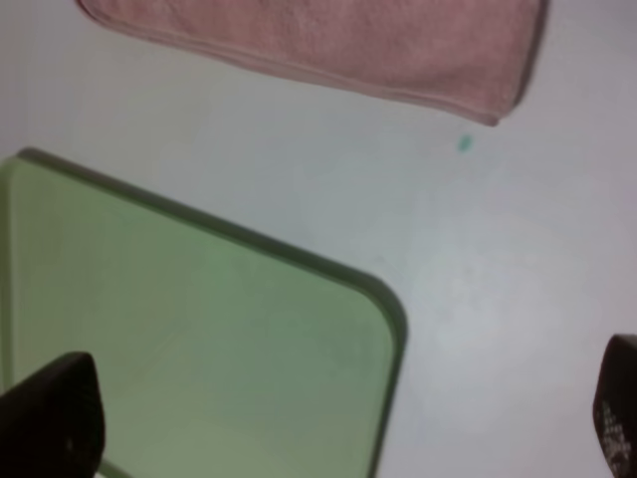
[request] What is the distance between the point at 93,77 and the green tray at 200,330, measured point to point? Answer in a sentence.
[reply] As the crow flies, the point at 93,77 to the green tray at 200,330 is 20.7 centimetres.
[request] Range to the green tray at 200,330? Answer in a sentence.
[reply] The depth of the green tray at 200,330 is 46.0 centimetres.
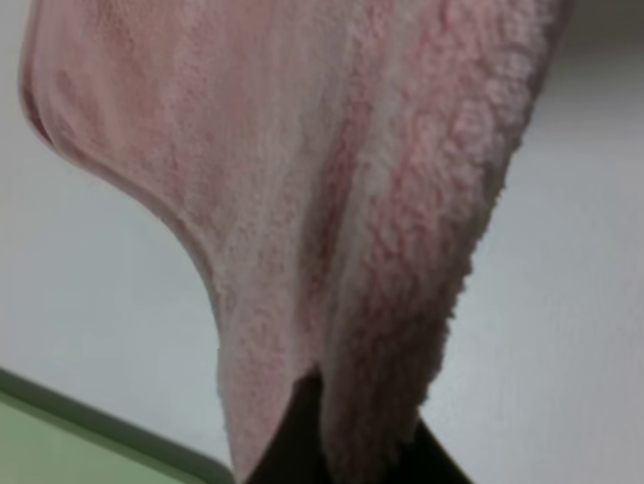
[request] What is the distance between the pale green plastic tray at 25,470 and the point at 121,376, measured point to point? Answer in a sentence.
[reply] As the crow flies, the pale green plastic tray at 25,470 to the point at 121,376 is 9.0 centimetres.
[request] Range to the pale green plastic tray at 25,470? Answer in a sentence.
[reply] The depth of the pale green plastic tray at 25,470 is 39.0 centimetres.
